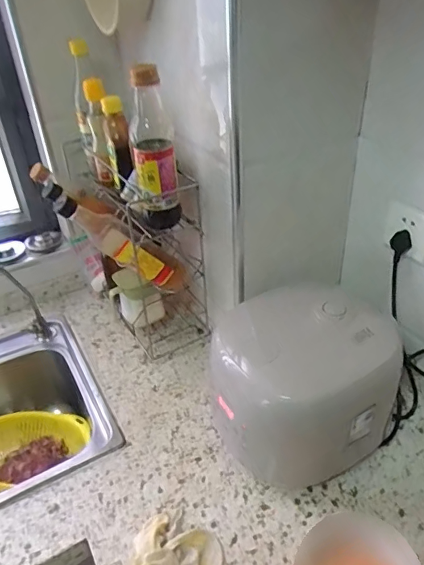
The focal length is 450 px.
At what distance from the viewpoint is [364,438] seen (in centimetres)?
63.3

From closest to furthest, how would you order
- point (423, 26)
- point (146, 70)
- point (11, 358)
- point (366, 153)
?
point (146, 70), point (423, 26), point (366, 153), point (11, 358)

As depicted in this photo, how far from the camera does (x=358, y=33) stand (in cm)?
66.5

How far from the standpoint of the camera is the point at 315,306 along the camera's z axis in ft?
2.20

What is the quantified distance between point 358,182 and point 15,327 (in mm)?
760

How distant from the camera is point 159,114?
0.64 meters

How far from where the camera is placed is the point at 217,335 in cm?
70.2

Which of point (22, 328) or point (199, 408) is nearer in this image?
point (199, 408)

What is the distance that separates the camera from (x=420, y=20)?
2.154ft

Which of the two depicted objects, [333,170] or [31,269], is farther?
[31,269]

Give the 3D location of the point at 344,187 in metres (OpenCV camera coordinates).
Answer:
(0.234, -0.168, 0.801)

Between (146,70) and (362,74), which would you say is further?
(362,74)

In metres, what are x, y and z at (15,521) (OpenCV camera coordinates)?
(-0.280, 0.340, 0.646)

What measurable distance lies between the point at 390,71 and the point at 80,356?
75.6 centimetres

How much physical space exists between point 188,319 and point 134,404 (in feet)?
0.74

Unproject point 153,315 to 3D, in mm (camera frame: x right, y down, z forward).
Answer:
(-118, 66, 918)

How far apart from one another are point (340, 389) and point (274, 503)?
0.20 meters

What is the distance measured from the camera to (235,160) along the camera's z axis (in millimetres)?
662

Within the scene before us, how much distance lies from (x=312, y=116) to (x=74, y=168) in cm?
56.4

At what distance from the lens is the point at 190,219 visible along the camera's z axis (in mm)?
756

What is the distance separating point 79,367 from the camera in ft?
2.99

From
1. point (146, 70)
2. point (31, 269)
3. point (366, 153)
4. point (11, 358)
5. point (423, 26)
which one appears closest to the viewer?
point (146, 70)

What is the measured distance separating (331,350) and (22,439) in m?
0.63
